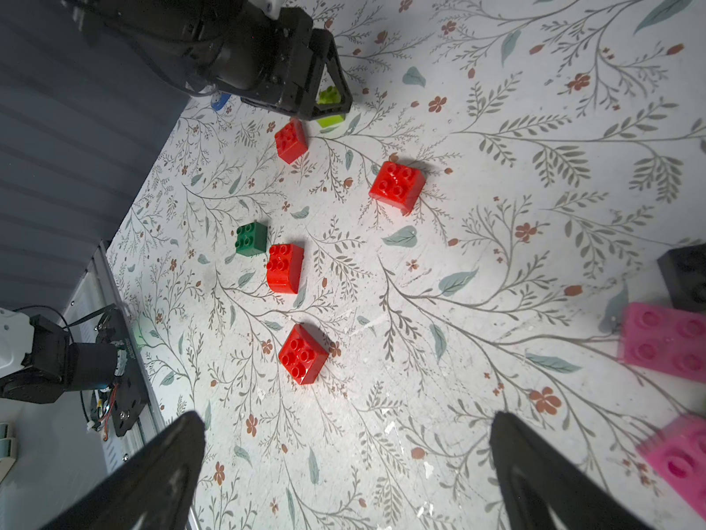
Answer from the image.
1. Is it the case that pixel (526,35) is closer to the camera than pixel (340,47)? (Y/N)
Y
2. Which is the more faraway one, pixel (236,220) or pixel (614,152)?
pixel (236,220)
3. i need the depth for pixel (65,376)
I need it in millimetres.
389 mm
